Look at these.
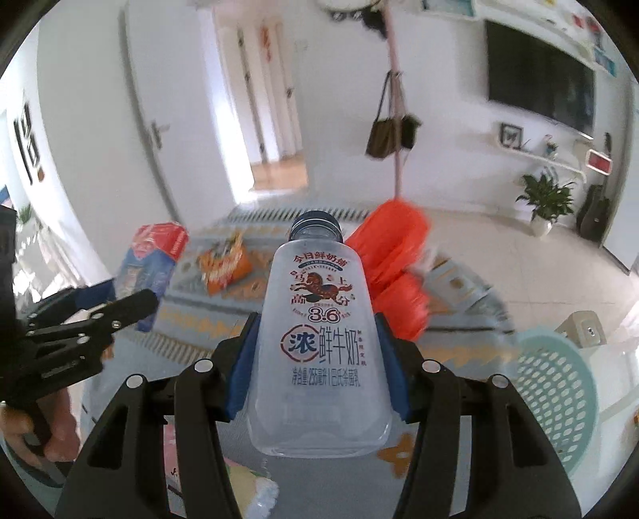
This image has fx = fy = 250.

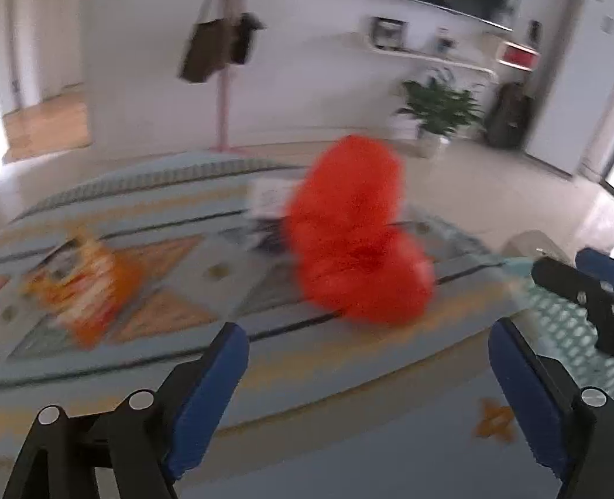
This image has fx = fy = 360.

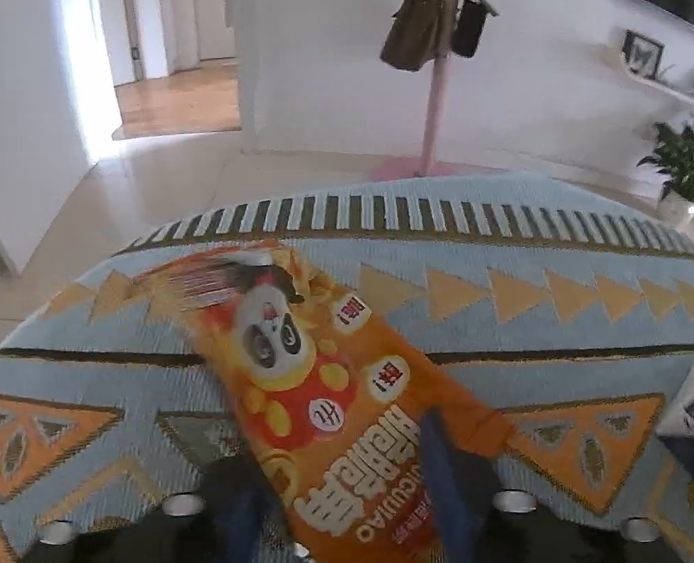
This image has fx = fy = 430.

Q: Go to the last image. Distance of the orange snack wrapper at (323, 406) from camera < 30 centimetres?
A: Yes.
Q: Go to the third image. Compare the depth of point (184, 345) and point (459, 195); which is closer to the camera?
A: Point (184, 345).
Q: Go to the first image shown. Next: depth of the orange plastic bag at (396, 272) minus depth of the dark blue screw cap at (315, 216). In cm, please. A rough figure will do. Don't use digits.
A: Six centimetres.
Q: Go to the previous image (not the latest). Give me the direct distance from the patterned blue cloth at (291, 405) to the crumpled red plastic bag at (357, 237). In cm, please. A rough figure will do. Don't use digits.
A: Twelve centimetres.
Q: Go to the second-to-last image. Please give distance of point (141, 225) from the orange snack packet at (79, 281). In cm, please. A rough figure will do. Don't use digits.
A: Eight centimetres.
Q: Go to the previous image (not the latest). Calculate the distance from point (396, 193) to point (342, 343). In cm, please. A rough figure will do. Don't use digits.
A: Twelve centimetres.
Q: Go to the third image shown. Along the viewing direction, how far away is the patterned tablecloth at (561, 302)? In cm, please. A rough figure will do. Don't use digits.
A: Seventeen centimetres.
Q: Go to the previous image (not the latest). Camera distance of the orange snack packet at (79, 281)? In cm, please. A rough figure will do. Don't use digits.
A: Twenty-five centimetres.
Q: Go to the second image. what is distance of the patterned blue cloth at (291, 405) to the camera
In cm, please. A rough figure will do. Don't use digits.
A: Twenty-one centimetres.
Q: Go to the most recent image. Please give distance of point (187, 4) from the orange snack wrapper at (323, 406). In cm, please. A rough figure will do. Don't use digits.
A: Three hundred seventeen centimetres.
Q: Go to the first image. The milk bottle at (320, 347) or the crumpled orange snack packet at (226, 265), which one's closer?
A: The milk bottle.
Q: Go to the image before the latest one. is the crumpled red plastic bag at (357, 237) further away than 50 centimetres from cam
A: No.
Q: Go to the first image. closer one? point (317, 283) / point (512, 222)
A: Point (317, 283).
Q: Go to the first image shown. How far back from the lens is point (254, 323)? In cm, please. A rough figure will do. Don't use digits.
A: Ten centimetres.
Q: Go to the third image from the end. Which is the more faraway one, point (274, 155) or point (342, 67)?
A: Point (274, 155).
